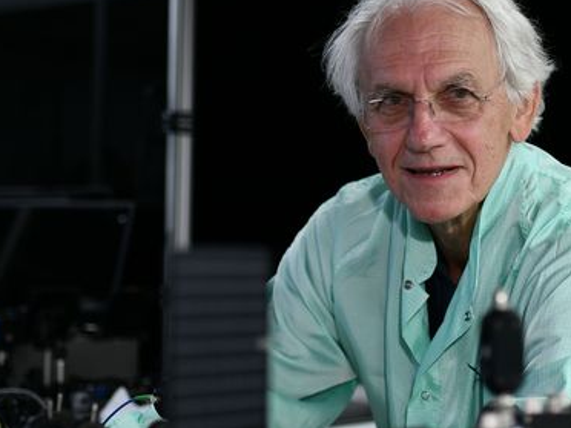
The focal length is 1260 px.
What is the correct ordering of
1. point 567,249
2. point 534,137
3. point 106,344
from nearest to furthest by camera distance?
point 567,249
point 106,344
point 534,137

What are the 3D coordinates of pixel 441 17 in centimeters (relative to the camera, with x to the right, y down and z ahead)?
(20, -25, 161)

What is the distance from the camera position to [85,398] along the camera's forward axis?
2350 mm

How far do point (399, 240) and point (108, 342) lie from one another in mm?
1232

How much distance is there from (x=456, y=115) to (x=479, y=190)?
103mm

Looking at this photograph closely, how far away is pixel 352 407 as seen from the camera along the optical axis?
3.07 m

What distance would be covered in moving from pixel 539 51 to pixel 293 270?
18.3 inches

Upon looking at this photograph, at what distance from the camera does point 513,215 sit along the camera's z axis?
1.63 m

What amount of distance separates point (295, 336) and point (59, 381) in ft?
2.22

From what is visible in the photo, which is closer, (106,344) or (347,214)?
(347,214)

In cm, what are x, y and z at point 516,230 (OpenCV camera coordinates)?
(29, 2, 161)

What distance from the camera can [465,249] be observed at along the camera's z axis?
1714mm

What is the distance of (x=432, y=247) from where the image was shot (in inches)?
67.9

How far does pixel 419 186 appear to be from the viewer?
1.62 m

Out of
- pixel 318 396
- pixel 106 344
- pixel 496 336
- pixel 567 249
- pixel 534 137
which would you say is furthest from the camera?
pixel 534 137

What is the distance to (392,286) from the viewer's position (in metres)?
1.73

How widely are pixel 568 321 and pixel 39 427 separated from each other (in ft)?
1.90

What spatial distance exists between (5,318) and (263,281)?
1.93 metres

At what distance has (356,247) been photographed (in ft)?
5.92

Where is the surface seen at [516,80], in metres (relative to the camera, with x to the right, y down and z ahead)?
(0.30, -0.17, 1.66)

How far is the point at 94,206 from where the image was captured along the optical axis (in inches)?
117

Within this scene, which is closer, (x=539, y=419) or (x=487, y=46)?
(x=539, y=419)
